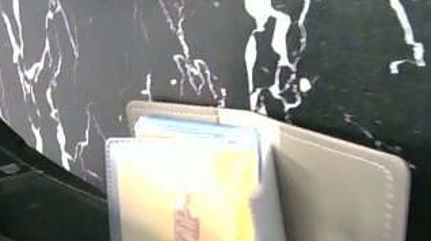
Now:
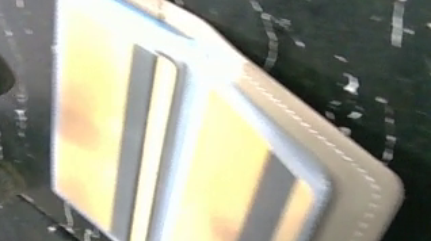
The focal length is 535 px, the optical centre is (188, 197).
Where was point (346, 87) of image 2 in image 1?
out of view
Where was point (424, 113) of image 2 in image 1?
out of view
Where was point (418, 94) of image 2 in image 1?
out of view
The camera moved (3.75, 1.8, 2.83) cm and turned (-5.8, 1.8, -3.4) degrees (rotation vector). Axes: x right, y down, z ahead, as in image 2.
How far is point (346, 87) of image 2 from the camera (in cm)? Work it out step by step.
In image 1: out of view, so can't triangulate
Depth ≈ 13.6 cm
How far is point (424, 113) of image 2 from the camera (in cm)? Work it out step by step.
In image 1: out of view, so can't triangulate
Depth ≈ 12.3 cm
